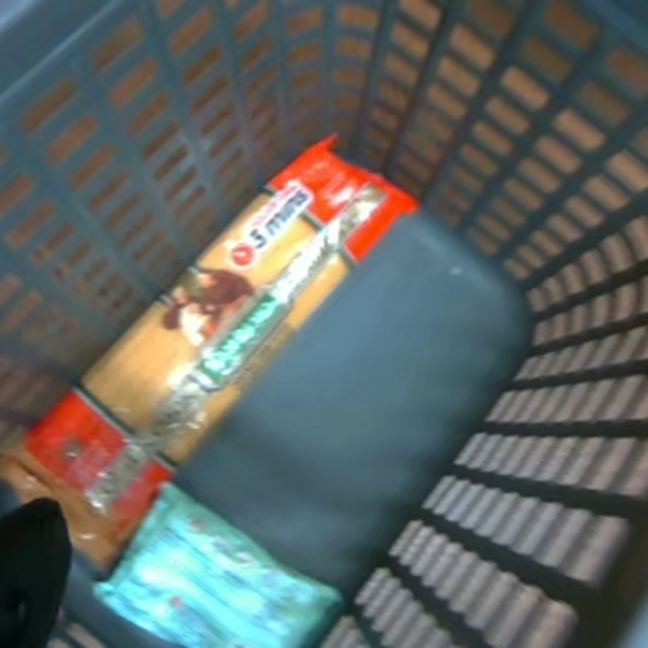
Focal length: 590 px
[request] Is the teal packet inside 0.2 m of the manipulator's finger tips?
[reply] no
